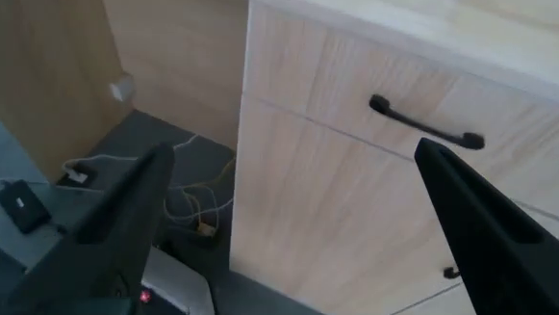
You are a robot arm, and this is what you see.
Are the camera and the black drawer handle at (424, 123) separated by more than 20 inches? Nope
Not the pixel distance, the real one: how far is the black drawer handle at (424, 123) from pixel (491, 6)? 5.7 inches
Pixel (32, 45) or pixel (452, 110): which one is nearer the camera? Pixel (452, 110)
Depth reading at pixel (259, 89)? 16.9 inches
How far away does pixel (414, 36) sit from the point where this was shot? 12.0 inches
